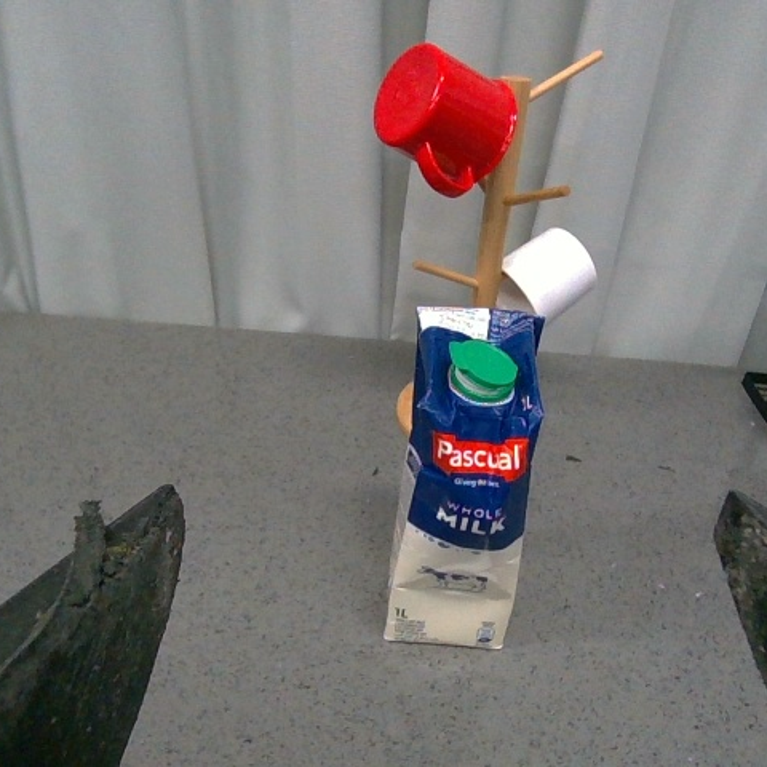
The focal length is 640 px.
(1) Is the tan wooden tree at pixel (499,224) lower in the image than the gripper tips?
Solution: No.
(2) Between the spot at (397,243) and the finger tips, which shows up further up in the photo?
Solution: In the photo, the spot at (397,243) appears further up.
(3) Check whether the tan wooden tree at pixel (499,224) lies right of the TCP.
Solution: yes
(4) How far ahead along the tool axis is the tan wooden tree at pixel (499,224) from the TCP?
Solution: Still 40.4cm.
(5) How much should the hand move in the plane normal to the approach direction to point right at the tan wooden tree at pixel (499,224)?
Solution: Go 7.6cm right and 6.3cm down.
